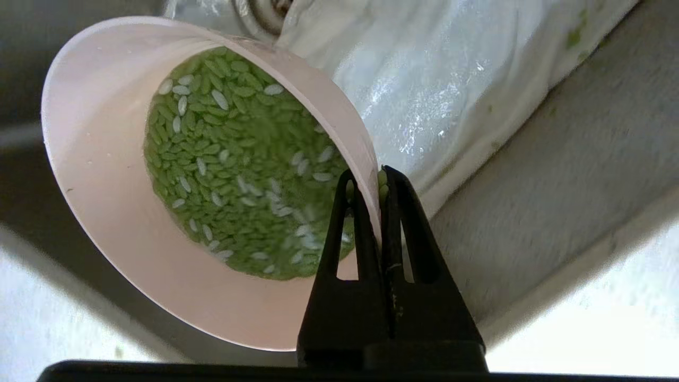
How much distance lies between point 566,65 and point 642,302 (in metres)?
0.217

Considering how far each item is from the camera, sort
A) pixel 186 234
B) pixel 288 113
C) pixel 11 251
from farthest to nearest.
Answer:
pixel 11 251 → pixel 186 234 → pixel 288 113

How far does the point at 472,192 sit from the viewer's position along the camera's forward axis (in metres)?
0.332

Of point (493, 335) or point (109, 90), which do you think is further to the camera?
point (493, 335)

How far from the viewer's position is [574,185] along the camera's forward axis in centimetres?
21.9

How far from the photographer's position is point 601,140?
0.221 metres

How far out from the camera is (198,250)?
17.9 cm

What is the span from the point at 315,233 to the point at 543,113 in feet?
0.845

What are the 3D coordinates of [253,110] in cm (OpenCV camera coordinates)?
(-3.8, -3.4, 14.4)

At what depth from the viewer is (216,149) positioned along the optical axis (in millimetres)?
153

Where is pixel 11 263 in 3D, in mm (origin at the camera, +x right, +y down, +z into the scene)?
(-265, 58, 269)

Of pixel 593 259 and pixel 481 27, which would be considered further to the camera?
pixel 481 27

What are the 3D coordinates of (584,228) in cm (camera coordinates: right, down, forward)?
(14.0, 2.1, 19.4)

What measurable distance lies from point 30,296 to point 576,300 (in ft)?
1.311

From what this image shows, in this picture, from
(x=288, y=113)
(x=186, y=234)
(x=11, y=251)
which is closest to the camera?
(x=288, y=113)

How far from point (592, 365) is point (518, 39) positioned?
0.266 m

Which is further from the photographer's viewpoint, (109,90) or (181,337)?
(181,337)

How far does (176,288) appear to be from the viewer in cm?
16.8

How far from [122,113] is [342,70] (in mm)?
251

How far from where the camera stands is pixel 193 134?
0.152 meters

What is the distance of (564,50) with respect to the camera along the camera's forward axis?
0.981 ft

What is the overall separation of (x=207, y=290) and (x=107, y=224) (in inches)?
2.24

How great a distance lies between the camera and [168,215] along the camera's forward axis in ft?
0.581
